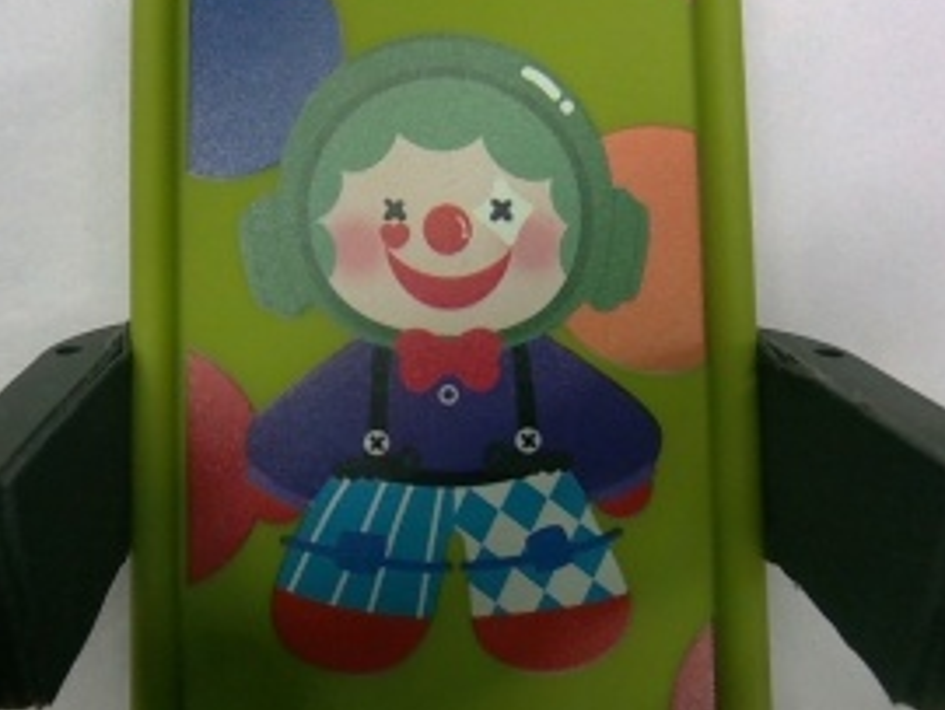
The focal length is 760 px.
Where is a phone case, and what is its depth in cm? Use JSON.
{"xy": [449, 505], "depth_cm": 8.2}
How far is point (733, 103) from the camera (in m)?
0.09
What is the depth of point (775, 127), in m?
0.11
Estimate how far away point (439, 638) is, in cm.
8.2
